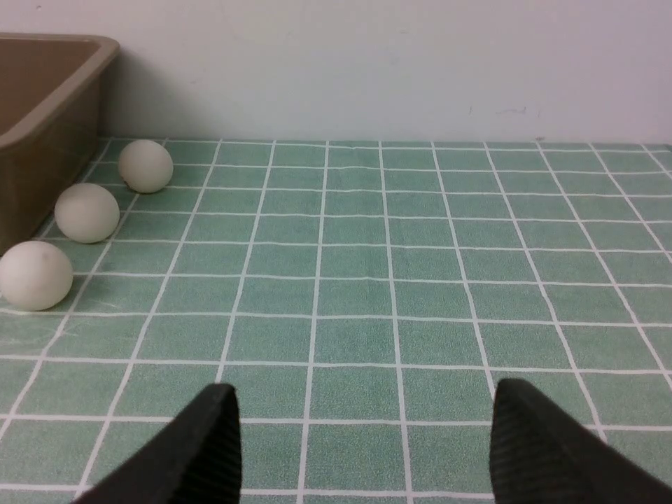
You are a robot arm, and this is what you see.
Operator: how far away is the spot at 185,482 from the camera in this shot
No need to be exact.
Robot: ~9 cm
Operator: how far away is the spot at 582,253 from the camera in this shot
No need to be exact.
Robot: ~44 cm
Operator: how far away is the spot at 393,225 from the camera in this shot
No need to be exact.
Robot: ~47 cm
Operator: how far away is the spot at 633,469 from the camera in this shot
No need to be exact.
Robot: ~8 cm
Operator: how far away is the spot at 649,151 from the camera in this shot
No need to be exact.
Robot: ~58 cm
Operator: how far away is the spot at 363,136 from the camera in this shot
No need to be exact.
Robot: ~59 cm
